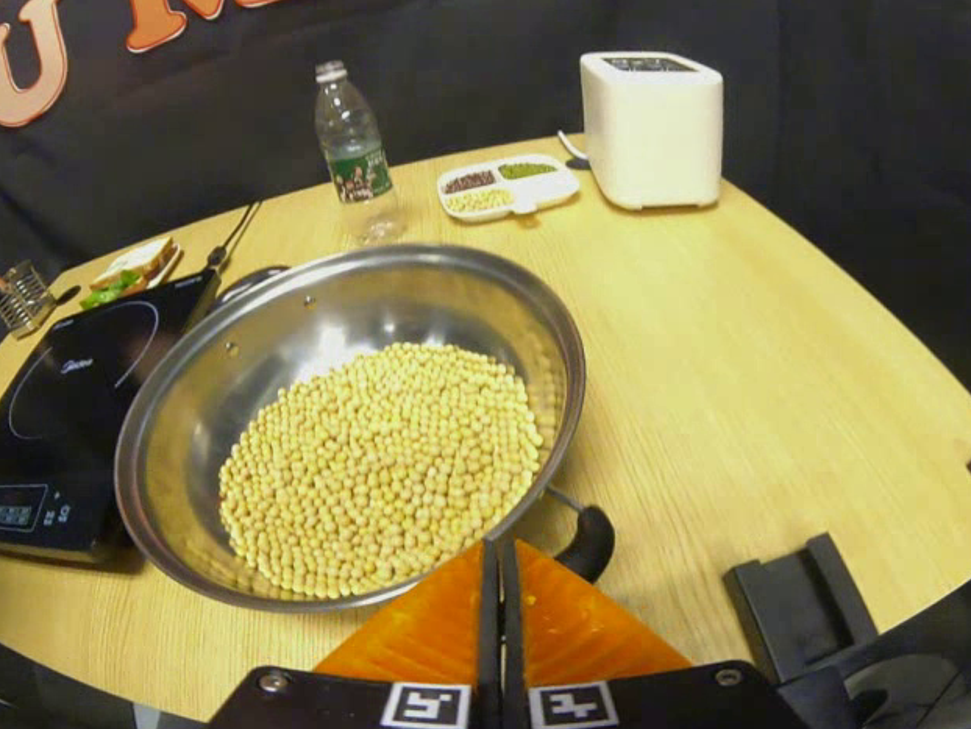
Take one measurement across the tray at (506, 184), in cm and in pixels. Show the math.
Actual size ~ 15.9 cm
Edge pixels: (438, 199), (575, 176)
Apparent size = sqrt((575 - 438)**2 + (199 - 176)**2) = 139 px
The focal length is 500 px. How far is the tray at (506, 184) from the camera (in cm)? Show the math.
Depth = focal length * actual size / apparent size = 500 * 15.9 / 139 = 57.2 cm
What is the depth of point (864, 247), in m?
0.695
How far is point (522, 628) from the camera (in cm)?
9.4
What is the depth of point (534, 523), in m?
0.236
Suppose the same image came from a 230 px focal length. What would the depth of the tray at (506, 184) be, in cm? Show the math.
Depth = focal length * actual size / apparent size = 230 * 15.9 / 139 = 26.3 cm
